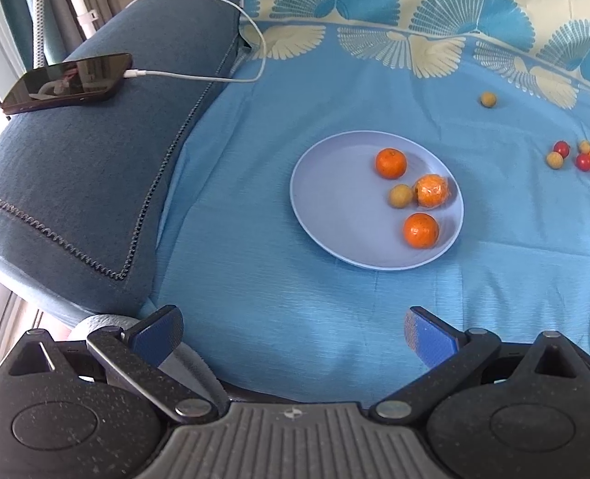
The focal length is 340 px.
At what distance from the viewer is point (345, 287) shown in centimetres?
33.5

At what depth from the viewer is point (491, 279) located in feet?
1.07

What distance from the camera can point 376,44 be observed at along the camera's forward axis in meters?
0.56

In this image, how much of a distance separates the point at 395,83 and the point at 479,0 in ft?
1.02

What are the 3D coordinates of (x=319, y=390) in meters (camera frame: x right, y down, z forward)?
(0.022, 0.138, 0.291)

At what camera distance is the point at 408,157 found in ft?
1.35

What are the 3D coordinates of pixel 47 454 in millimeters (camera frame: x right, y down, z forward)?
(-43, 38, 39)

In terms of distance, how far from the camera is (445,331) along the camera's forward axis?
105 millimetres

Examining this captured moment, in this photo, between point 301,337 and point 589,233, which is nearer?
point 301,337

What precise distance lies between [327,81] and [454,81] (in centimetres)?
23.3

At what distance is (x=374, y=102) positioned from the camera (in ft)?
1.57

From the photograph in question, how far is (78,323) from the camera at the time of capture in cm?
29.8

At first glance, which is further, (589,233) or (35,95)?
(589,233)

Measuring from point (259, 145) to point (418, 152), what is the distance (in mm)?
207

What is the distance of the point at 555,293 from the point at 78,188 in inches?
20.08

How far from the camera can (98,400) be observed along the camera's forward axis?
0.06m

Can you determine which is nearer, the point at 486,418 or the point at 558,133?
the point at 486,418

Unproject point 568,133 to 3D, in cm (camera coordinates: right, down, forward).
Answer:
(49.3, -18.5, 44.3)

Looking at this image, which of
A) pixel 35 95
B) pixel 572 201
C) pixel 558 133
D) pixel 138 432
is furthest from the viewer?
pixel 558 133

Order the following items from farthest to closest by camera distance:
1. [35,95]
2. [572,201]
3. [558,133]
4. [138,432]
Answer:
[558,133]
[572,201]
[35,95]
[138,432]

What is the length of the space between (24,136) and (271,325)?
0.31 metres

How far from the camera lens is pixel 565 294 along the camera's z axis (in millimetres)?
307

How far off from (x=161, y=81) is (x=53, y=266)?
245mm
